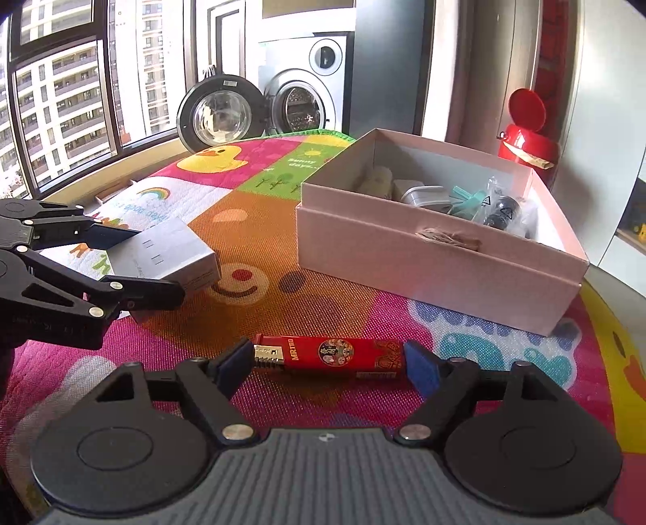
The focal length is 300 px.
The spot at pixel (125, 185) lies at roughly 1616 millimetres from the camera.
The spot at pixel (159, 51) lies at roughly 1493 millimetres from the camera.
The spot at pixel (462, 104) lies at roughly 1036 millimetres from the camera.
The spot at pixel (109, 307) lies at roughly 119 millimetres from the camera.
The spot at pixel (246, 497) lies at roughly 37 millimetres from the camera.
